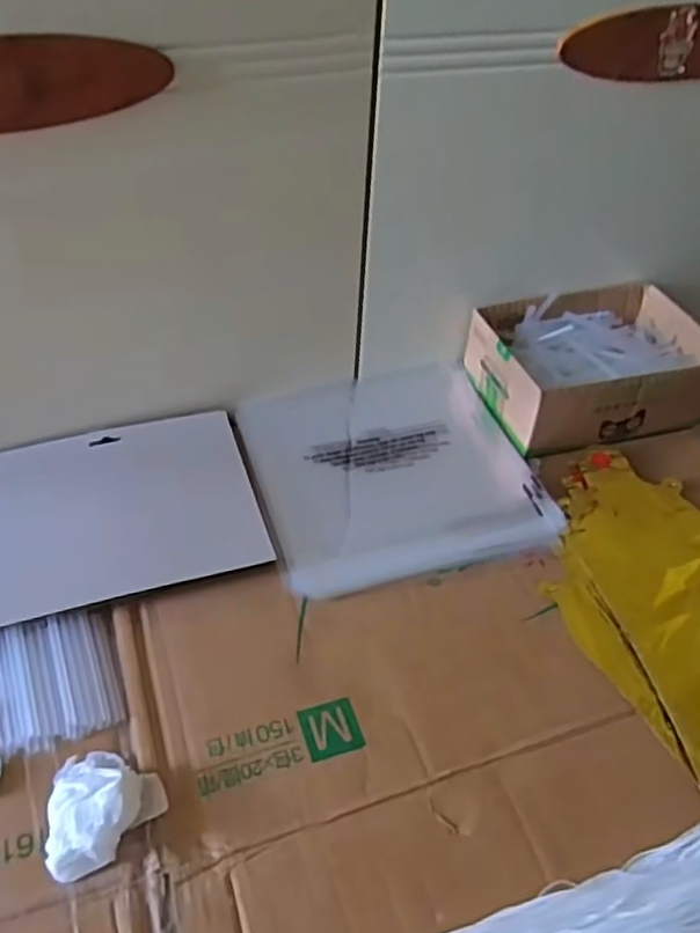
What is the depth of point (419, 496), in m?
0.604
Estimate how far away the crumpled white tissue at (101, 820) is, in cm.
39.7
